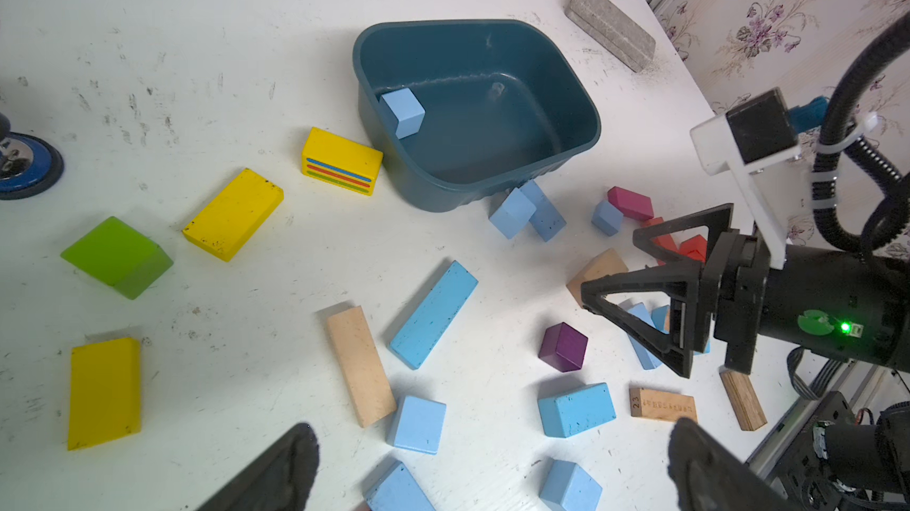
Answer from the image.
Plotting raw top-origin pixel (x, y) centers on a standard y-up chart, which point sits nearer the chart's bottom, the blue cube at (415, 432) or the block at (112, 253)? the block
Suppose a camera move to centre the block at (112, 253) is too large. Which side of centre will the block at (112, 253) end up on, right or left? right
Which way does the blue cube at (415, 432) slide in the picture if it's pulled away from the block at (112, 253), right or left? right
Scrolling through this picture from its lower end, which of the blue cube at (415, 432) or the block at (112, 253) do you come across first? the blue cube
